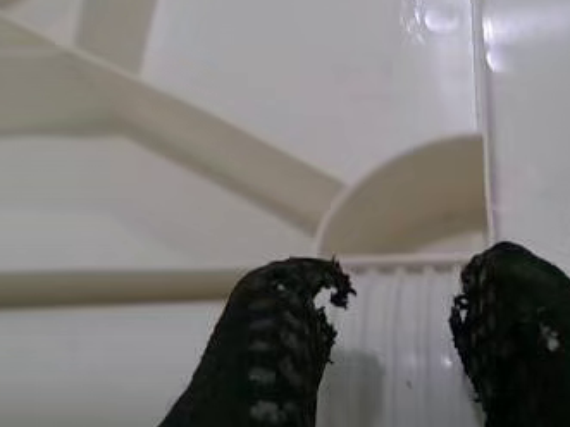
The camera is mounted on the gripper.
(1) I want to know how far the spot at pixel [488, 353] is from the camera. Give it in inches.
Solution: 3.3 inches.
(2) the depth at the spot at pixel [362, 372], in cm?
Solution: 10.6 centimeters.
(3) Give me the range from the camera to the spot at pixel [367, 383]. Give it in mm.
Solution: 105 millimeters.
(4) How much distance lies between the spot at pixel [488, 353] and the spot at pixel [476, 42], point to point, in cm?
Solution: 10.1 centimeters.
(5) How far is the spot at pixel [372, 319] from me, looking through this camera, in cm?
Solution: 11.0 centimeters.
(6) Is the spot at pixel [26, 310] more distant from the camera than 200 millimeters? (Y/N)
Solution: N.
